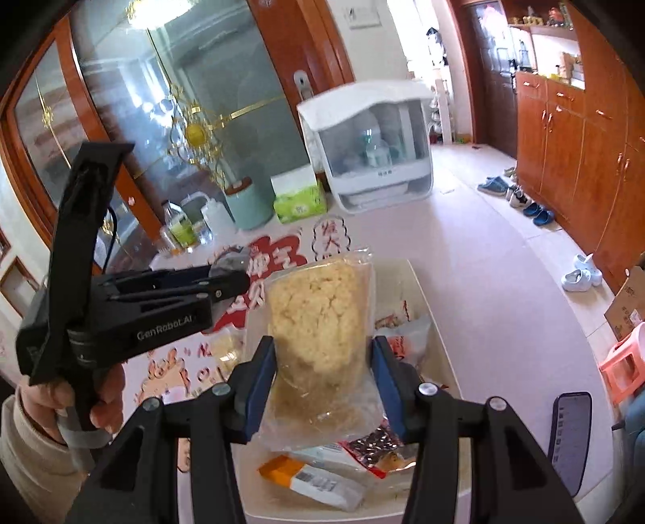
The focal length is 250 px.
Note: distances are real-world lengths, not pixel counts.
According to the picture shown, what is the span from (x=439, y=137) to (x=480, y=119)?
2.080 feet

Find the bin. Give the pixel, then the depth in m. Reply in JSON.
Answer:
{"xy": [393, 278], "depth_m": 0.362}

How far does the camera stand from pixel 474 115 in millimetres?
2060

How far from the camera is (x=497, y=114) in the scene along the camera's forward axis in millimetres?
1812

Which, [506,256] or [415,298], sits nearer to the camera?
[415,298]

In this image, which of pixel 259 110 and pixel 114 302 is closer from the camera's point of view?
pixel 114 302

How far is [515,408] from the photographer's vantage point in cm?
21.3

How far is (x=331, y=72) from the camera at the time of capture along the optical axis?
1.543 ft

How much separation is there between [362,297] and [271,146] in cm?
68.5

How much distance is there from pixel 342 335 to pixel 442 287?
13.26 inches

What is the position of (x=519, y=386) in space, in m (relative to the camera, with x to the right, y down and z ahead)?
(0.265, 0.147, 0.228)

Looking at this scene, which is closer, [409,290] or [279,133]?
[409,290]

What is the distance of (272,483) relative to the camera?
228mm

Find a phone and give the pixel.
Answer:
(573, 435)

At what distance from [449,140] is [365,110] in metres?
2.86

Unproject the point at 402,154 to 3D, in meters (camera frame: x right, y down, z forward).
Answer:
(0.175, -0.272, 0.480)

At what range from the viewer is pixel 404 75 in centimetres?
47.0

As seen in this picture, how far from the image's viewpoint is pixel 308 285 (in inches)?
4.24

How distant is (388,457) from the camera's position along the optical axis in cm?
19.3
